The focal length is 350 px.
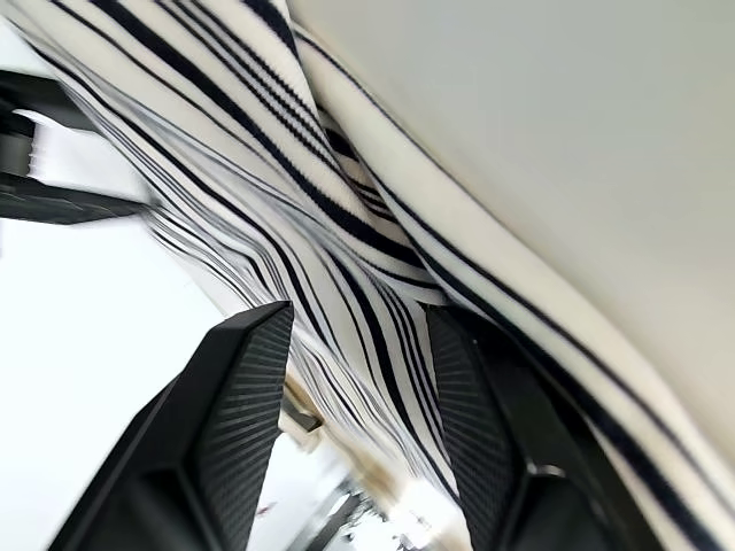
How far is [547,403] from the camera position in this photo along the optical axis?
0.196 ft

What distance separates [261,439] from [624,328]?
8.0cm

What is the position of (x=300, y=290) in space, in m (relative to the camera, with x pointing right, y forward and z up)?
(-0.028, 0.138, 0.001)

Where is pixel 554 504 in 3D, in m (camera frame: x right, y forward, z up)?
(0.028, 0.052, -0.032)

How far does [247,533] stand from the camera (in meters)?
0.074

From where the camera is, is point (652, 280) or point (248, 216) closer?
point (652, 280)

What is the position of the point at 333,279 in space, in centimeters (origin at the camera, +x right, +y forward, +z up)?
(-1.2, 11.7, 0.5)

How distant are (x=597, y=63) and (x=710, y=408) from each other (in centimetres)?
6.6

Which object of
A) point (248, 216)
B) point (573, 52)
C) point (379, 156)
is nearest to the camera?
point (573, 52)

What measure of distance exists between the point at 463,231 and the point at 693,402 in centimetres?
5.5

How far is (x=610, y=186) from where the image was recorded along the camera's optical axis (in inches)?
2.31

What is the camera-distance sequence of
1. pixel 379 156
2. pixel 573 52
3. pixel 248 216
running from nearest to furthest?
pixel 573 52
pixel 379 156
pixel 248 216

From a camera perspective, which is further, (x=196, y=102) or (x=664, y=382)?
(x=196, y=102)

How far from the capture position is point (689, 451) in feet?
0.210

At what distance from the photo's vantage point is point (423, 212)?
73 millimetres

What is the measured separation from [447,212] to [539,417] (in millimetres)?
41

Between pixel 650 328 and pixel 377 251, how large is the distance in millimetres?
57

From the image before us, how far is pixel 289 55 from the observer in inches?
2.91

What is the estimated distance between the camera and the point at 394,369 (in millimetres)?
121

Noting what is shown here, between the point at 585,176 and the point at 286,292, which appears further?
the point at 286,292

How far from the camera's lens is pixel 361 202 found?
8.0 cm

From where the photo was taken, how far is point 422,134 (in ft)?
0.234
